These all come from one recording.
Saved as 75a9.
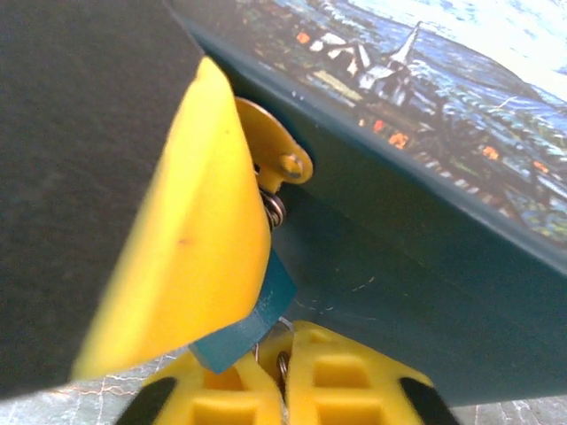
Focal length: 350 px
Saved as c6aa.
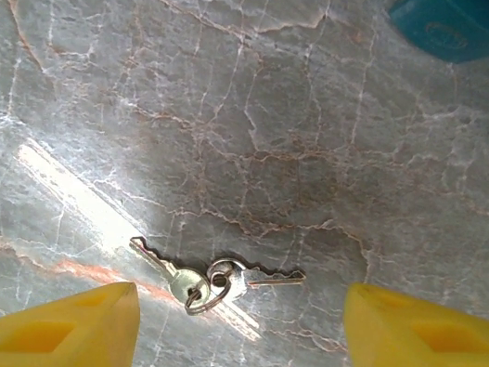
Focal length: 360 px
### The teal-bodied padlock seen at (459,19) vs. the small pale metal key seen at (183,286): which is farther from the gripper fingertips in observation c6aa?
teal-bodied padlock

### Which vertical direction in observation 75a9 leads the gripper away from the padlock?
down

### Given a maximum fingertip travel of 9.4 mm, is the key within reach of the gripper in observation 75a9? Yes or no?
no

